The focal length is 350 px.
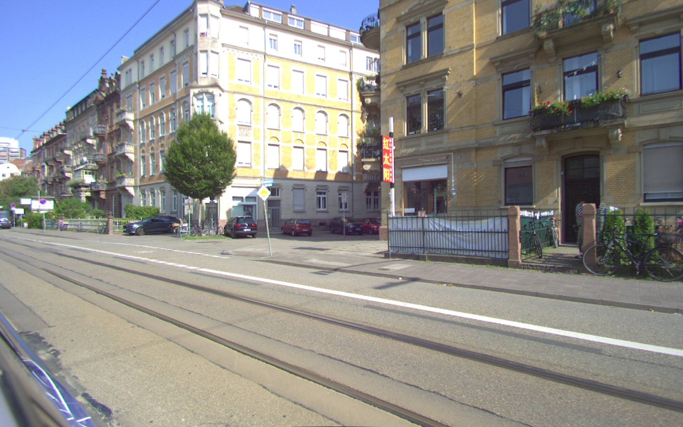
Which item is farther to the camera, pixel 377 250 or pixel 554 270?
pixel 377 250

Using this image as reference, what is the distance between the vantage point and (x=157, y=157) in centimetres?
3774

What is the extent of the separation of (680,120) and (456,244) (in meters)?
8.73

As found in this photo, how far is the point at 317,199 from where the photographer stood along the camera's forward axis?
37.2 meters

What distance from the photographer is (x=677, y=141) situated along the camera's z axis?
11.9m

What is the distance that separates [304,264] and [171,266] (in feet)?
13.8

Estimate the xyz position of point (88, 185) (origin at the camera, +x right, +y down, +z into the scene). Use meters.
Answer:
(-34.54, -3.63, 49.43)

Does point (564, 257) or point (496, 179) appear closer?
point (564, 257)

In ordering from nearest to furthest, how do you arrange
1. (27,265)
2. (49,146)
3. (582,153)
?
1. (27,265)
2. (582,153)
3. (49,146)

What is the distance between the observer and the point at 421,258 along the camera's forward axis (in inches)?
441

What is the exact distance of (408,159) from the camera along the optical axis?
1814 centimetres

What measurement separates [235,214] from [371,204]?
14946mm

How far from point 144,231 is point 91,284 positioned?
2320 cm

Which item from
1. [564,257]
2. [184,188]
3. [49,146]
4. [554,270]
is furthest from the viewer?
[49,146]

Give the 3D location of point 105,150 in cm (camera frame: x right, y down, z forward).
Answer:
(-3124, -814, 4808)

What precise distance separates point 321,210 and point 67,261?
25.7 metres

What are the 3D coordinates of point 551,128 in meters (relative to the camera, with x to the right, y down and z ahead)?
(8.22, -3.10, 13.53)

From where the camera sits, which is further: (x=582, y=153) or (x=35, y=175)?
(x=35, y=175)

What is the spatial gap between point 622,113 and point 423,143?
25.2 feet

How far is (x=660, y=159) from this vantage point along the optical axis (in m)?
12.2

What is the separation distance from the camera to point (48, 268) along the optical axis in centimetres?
1107

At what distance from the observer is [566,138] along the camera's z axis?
1384 centimetres

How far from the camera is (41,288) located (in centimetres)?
765
